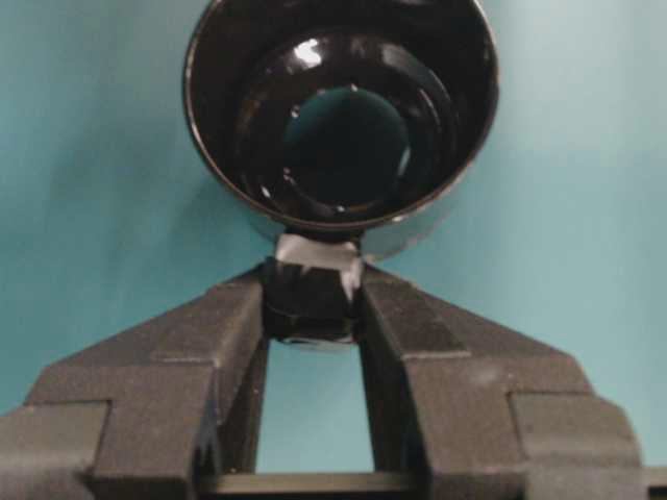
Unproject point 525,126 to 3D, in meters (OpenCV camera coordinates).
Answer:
(0.069, -0.040, 0.222)

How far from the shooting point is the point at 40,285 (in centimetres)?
20.6

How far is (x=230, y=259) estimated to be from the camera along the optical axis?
0.688 ft

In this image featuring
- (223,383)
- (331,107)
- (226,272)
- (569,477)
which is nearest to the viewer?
(569,477)

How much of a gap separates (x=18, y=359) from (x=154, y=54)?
10.8 cm

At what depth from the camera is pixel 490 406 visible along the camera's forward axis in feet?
0.262

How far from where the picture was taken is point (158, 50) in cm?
22.5

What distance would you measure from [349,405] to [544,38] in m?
0.142

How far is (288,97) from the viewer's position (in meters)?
0.183

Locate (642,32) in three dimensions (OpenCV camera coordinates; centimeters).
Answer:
(11.3, -7.5, 23.1)

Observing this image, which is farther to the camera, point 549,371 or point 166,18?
point 166,18

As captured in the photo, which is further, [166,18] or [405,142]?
[166,18]

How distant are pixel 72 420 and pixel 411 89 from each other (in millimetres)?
133

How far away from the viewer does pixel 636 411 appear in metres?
0.202

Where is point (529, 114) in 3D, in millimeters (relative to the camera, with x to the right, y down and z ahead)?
(70, -44, 223)

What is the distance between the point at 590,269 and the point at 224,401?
15.6cm

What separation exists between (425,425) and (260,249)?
5.43 inches

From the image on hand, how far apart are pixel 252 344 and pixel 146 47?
14.4cm

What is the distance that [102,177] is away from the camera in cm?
21.5

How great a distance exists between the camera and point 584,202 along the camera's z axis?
217 millimetres

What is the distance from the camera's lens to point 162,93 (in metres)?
0.222

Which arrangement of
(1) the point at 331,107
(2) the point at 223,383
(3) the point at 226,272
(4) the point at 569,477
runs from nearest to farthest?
(4) the point at 569,477 < (2) the point at 223,383 < (1) the point at 331,107 < (3) the point at 226,272

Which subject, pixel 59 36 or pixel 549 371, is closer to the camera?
pixel 549 371
